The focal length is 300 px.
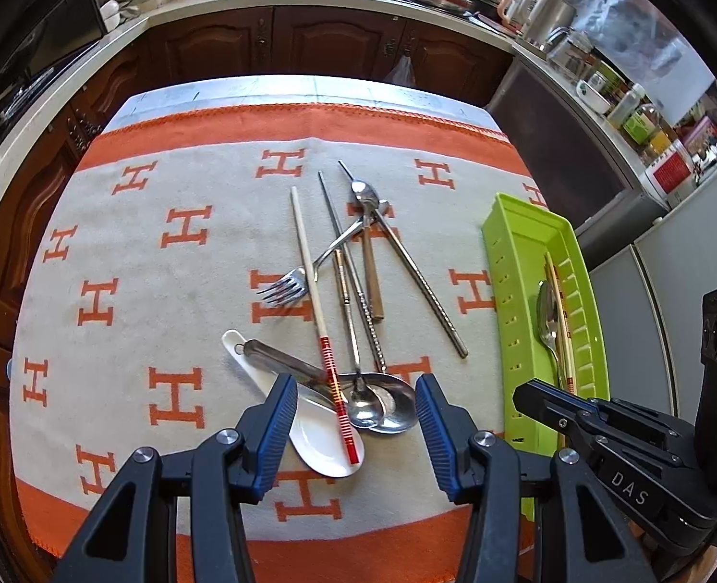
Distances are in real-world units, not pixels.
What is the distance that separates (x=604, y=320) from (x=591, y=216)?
24.7 cm

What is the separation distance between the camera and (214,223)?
0.769 ft

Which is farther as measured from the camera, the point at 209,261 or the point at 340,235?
the point at 340,235

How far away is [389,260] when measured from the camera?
0.253m

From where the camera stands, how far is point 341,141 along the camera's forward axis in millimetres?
308

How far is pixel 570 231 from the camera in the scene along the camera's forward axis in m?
0.275

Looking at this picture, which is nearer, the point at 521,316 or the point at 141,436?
the point at 141,436

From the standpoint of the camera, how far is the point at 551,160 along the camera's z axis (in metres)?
0.617

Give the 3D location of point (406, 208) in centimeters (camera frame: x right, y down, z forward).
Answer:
(4.8, -8.2, 28.2)

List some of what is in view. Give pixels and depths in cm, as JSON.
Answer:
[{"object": "grey-and-orange H-patterned cloth", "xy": [171, 251], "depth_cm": 21.6}]

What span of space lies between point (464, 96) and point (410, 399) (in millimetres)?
1043

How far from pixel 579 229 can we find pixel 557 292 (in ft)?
1.481

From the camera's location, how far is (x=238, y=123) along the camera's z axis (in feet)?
0.972

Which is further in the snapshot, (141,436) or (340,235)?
(340,235)

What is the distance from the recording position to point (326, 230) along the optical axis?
0.829ft

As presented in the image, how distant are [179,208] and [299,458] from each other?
0.239 meters

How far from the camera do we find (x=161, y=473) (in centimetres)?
5.8

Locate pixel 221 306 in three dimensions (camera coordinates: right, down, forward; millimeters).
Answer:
(-104, 10, 207)
